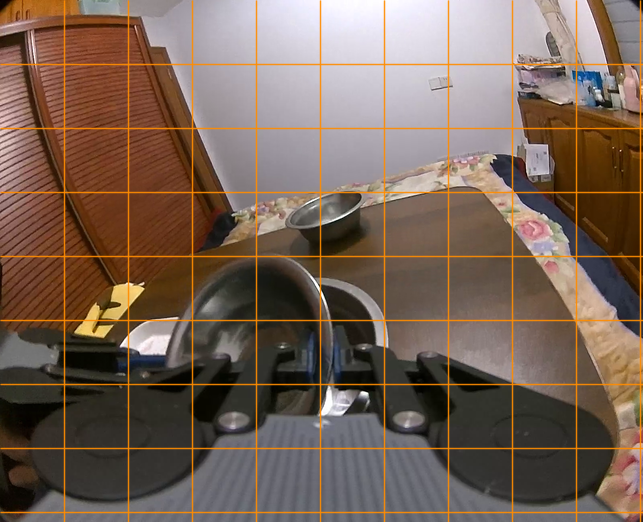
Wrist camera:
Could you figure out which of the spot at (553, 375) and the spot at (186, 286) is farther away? In this photo, of the spot at (553, 375) and the spot at (186, 286), the more distant one is the spot at (186, 286).
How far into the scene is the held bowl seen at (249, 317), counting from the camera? The range from the camera to the held bowl seen at (249, 317) is 19.1 centimeters.
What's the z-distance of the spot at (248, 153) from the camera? The camera depth at the spot at (248, 153) is 221.5 centimeters.
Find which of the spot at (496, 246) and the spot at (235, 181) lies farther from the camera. Checking the spot at (496, 246) against the spot at (235, 181), the farther from the camera turns out to be the spot at (235, 181).
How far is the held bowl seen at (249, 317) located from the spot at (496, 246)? The real-world distance between the held bowl seen at (249, 317) and the spot at (496, 246) is approximately 25.7 centimeters.
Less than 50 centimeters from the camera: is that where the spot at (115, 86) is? no
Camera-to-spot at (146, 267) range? Looking through the camera, the spot at (146, 267) is about 102.9 centimeters away.
